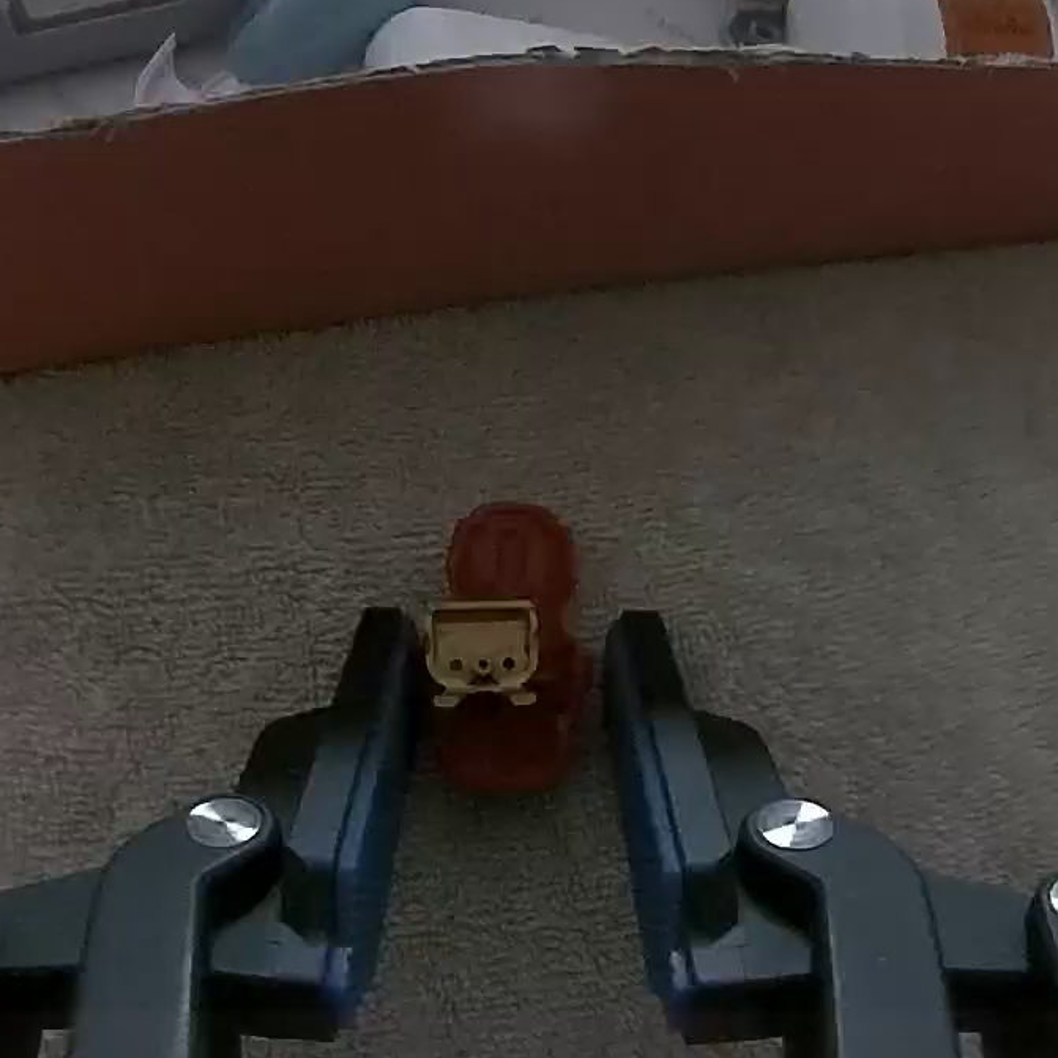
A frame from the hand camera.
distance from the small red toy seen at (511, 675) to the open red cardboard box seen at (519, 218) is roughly 6.7 cm
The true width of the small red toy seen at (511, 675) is 1.9 cm.
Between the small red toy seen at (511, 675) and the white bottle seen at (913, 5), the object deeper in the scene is the white bottle.
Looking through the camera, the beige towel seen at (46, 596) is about 12.3 cm away.
